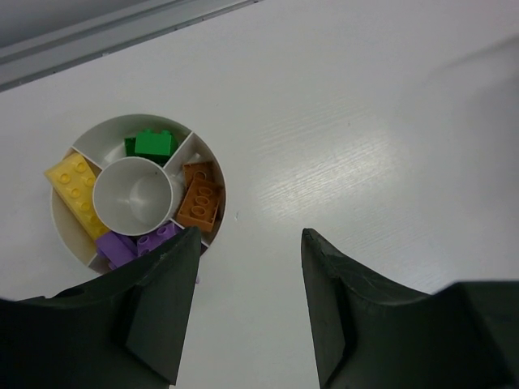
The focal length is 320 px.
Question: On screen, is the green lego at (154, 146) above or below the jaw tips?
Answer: Above.

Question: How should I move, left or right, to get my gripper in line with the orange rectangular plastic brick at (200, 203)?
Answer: Left.

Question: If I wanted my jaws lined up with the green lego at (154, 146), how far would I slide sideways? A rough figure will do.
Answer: Left 0.09 meters.

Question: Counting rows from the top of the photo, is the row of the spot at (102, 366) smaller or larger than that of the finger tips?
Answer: Larger.

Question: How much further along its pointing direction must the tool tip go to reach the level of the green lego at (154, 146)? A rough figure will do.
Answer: 0.13 meters.

